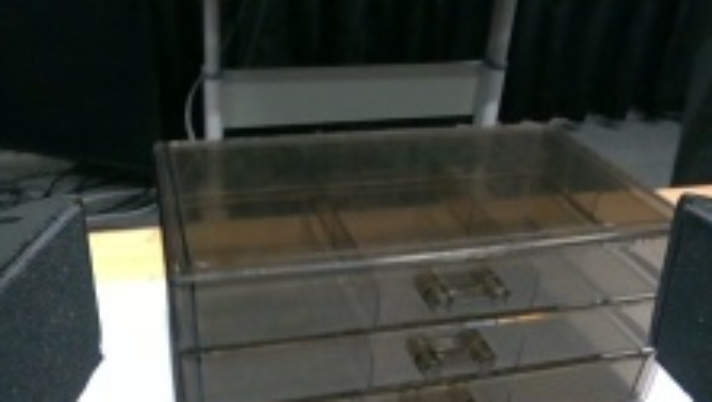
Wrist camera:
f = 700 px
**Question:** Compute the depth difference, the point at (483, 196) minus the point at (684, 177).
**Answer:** Around -1.26 meters.

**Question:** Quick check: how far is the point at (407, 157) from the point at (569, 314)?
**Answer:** Around 0.13 meters.

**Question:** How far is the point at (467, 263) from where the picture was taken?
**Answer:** Around 0.28 meters.

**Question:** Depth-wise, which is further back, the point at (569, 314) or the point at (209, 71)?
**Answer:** The point at (209, 71).

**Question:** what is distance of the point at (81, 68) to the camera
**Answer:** Around 1.78 meters.

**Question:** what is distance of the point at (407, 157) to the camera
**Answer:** Around 0.39 meters.

